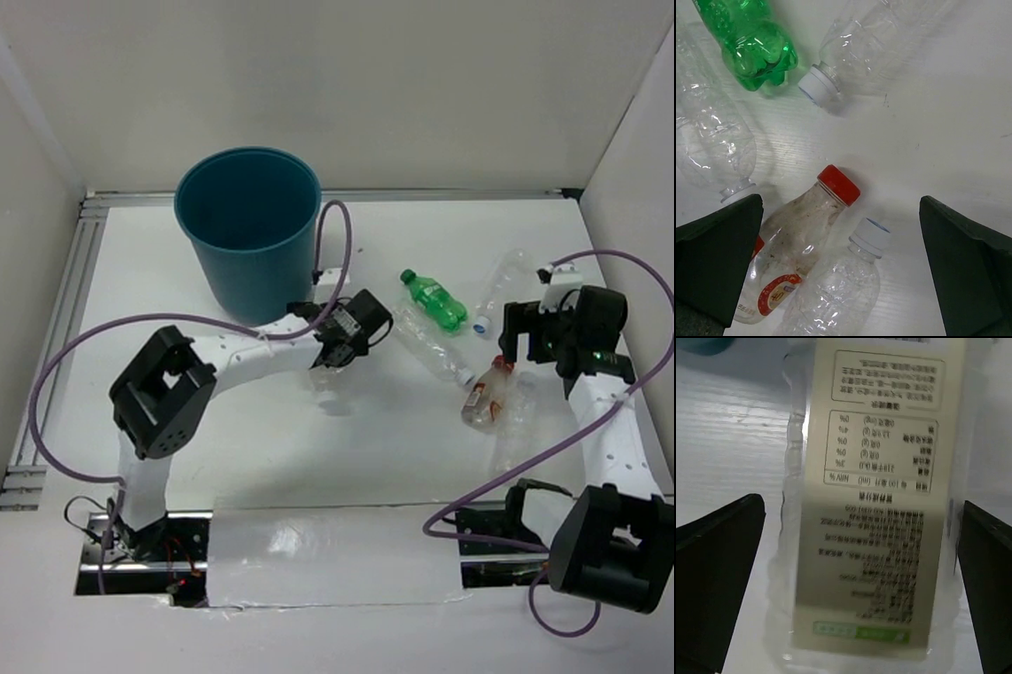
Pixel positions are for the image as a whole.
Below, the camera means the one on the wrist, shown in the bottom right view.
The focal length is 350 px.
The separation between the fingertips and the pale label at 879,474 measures 4.5 centimeters.
